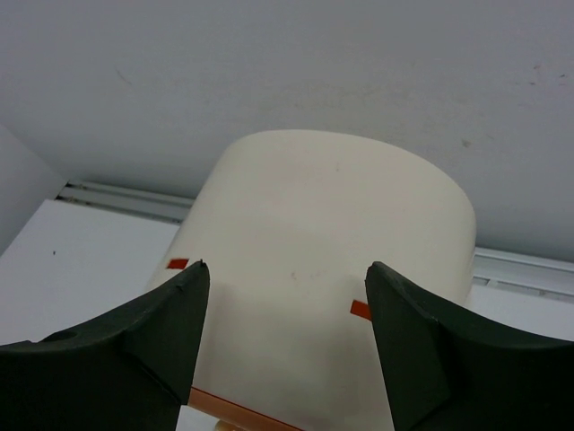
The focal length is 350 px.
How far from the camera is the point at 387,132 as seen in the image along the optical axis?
1.172 ft

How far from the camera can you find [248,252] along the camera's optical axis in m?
0.183

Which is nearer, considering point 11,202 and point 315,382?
point 315,382

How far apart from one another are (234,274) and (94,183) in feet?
1.991

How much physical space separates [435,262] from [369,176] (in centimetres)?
6.0

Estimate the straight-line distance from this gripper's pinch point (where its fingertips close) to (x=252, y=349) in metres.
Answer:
0.039

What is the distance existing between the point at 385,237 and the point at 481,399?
12.7 cm

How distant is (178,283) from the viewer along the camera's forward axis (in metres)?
0.117

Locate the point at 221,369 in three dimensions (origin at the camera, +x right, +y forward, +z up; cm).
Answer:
(-3.1, 15.2, -6.5)

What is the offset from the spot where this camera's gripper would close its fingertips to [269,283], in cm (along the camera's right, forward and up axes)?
(-0.9, 2.2, -0.9)

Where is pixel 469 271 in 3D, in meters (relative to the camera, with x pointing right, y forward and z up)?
(0.109, 0.217, -0.032)

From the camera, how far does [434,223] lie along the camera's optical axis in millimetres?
201

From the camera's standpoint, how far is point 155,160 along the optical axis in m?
0.542

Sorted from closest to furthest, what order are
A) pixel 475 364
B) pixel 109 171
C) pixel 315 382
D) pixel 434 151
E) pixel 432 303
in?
pixel 475 364 → pixel 432 303 → pixel 315 382 → pixel 434 151 → pixel 109 171

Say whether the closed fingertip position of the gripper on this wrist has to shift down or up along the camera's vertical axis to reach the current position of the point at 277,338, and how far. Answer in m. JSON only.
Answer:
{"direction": "down", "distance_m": 0.031}

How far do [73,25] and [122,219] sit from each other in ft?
0.949

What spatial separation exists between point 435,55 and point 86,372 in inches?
12.11

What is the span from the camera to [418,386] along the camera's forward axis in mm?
92

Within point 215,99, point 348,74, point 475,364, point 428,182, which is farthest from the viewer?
point 215,99

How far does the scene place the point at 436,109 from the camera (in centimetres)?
31.7

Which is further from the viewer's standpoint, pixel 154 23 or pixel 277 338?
pixel 154 23

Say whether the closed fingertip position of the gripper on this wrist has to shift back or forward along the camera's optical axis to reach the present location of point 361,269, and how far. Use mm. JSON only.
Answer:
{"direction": "forward", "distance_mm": 25}

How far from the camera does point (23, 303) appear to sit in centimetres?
52.1

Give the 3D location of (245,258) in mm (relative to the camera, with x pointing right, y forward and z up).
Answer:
(-25, 181, -20)

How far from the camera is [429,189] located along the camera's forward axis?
20.9 cm

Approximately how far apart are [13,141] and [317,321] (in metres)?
0.747
